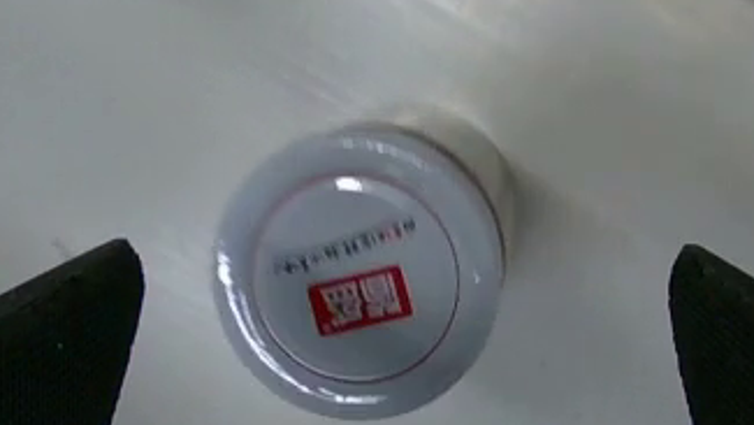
Prompt: Fingertips: closer than 8.1 centimeters to the grey cap located at (x=358, y=275)? True or false?
Response: true

